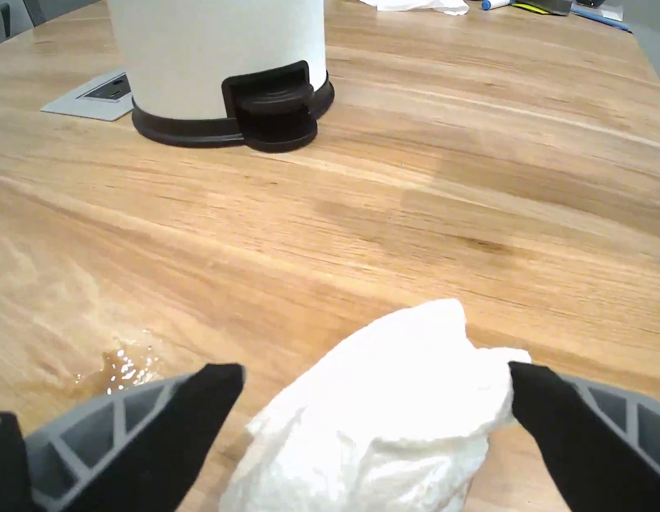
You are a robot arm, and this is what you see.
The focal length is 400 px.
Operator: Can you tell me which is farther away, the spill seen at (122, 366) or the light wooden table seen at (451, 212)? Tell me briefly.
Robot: I think the light wooden table.
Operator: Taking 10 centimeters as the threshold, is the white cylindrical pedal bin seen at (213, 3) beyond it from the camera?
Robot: yes
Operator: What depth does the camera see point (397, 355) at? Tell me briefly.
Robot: About 10.9 centimeters.
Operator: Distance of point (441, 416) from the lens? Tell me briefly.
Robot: About 9.4 centimeters from the camera.
